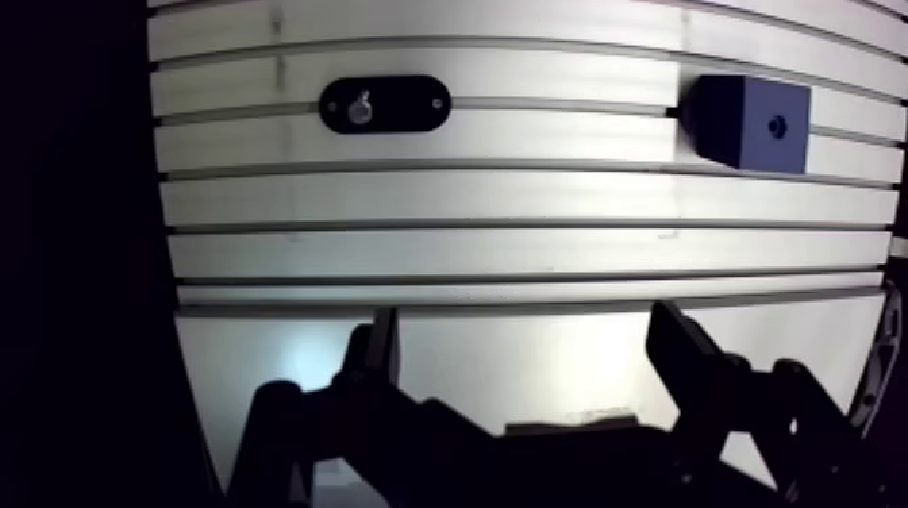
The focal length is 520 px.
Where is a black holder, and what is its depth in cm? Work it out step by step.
Position in the image: (384, 106)
Edges: (317, 107), (451, 101)
Span in the image = √((451 - 317)² + (107 - 101)²) = 134 px
Actual span ≈ 10.5 cm
Distance = focal length × actual span / span in the image = 520 × 10.5 / 134 = 40.7 cm
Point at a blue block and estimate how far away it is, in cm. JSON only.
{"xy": [750, 120], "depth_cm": 33.5}
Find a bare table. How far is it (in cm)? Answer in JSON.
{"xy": [474, 250], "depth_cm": 44.0}
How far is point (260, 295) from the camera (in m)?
0.45
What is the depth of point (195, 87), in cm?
39.0
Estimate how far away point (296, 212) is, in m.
0.43
